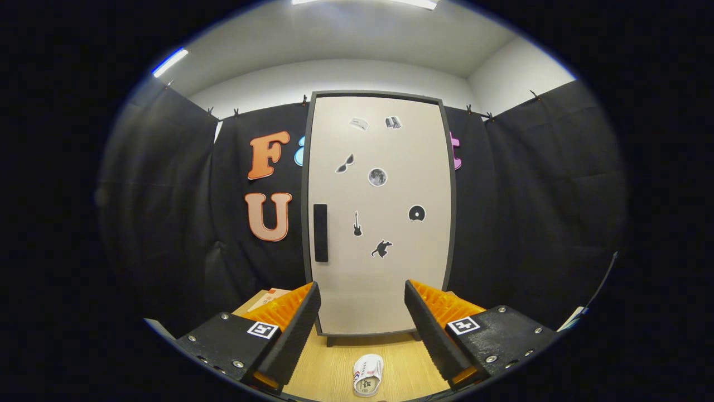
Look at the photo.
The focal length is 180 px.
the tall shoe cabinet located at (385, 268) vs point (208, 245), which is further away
point (208, 245)
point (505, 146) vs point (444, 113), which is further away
point (505, 146)
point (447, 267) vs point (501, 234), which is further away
point (501, 234)
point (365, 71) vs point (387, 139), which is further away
point (365, 71)
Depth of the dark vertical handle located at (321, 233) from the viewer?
14.8 inches
